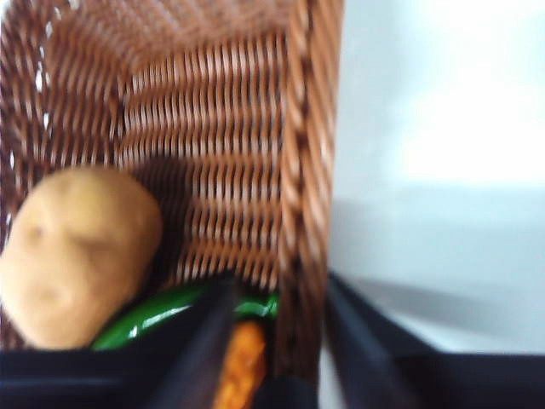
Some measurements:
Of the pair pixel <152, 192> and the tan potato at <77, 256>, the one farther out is pixel <152, 192>.
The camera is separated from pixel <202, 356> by four inches.
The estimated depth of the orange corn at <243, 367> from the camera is six inches.
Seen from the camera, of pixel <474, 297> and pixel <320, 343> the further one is pixel <474, 297>.
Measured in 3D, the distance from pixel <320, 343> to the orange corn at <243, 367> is two inches.
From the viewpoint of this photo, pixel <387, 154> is seven inches away.
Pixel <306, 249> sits five inches from the camera.
